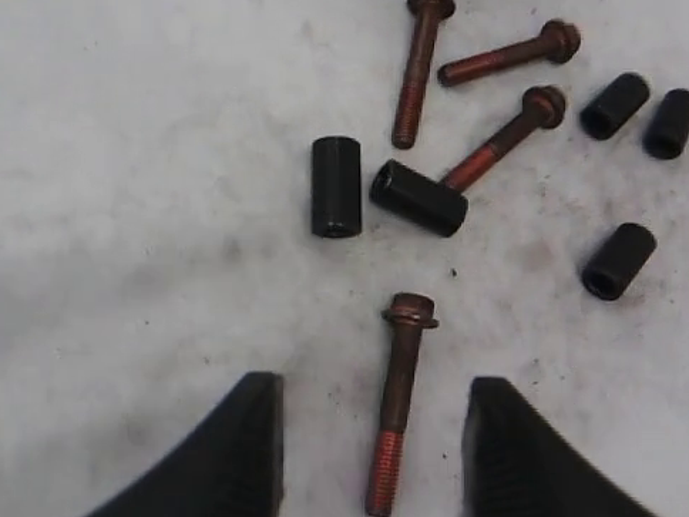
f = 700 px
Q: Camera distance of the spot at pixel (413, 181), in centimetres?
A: It's about 25.6 centimetres away.
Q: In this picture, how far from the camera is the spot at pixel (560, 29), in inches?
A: Close to 12.1 inches.
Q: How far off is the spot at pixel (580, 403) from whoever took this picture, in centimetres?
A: The spot at pixel (580, 403) sits about 28.0 centimetres away.
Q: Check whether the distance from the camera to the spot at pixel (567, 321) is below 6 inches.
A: No
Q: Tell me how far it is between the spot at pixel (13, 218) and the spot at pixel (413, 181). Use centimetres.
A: About 13.1 centimetres, straight-line.
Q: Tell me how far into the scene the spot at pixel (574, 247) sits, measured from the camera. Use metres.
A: Around 0.299 metres.
